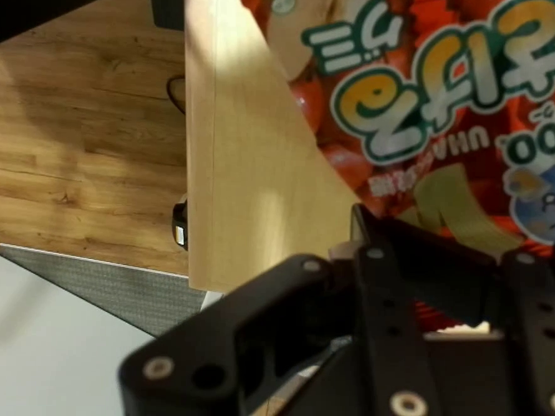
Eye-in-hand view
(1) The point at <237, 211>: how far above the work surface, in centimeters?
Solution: It's 0.0 cm up.
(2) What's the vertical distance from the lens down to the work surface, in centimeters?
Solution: The camera is at 30.3 cm.
